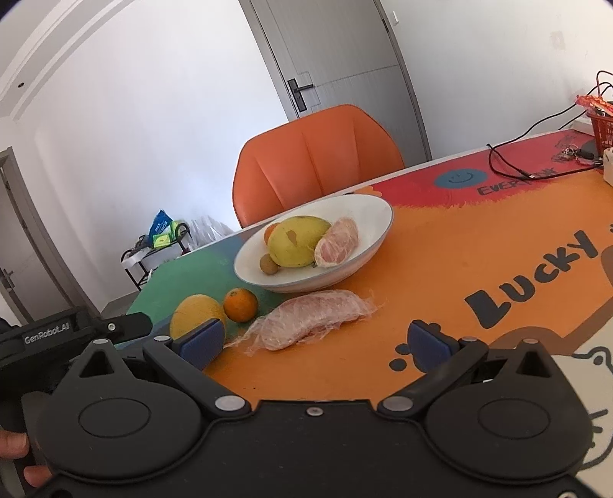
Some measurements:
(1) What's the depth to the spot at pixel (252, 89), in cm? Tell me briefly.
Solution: The distance from the camera to the spot at pixel (252, 89) is 162.0 cm.
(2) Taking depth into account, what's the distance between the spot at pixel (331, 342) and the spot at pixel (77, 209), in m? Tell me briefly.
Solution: The distance from the spot at pixel (331, 342) to the spot at pixel (77, 209) is 2.708 m.
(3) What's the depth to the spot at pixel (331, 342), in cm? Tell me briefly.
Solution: The spot at pixel (331, 342) lies at roughly 23.7 cm from the camera.
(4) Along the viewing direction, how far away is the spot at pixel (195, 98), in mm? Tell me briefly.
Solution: In camera coordinates, the spot at pixel (195, 98) has a depth of 1603 mm.
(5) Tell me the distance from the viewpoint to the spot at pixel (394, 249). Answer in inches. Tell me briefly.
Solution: Seen from the camera, the spot at pixel (394, 249) lies at a depth of 12.7 in.
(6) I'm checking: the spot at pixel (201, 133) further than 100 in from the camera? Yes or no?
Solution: No.
